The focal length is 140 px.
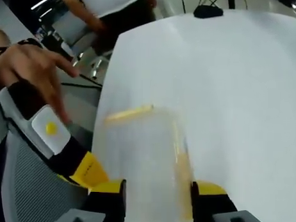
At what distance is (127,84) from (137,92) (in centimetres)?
3.9

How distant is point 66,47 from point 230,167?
1975mm

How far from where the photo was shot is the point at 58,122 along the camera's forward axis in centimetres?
8.1

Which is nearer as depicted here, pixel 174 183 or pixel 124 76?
pixel 174 183

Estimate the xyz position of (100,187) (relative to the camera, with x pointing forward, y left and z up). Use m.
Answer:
(0.083, 0.035, -0.055)

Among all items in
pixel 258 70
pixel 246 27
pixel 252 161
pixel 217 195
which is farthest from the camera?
pixel 246 27

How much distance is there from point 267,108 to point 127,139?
242 mm

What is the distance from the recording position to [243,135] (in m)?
0.157

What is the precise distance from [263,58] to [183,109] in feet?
0.712

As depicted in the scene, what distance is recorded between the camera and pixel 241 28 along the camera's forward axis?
258 mm

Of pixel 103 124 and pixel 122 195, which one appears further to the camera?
pixel 103 124

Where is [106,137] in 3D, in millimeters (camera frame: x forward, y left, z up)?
(248, 81, -50)

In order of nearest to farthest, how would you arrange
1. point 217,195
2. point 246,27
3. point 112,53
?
point 217,195, point 246,27, point 112,53

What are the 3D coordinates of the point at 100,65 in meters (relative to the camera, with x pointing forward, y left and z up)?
(1.748, 0.659, 0.646)

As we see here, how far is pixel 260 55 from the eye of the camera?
201 mm

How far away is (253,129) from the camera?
15.3 cm

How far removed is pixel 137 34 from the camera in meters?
0.406

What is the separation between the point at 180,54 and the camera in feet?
0.917

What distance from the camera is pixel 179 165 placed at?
17.5 centimetres

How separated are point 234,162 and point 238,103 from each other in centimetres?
9.3

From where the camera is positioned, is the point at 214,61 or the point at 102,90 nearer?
the point at 214,61

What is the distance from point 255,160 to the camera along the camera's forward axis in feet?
0.437

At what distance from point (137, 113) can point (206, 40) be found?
236 millimetres
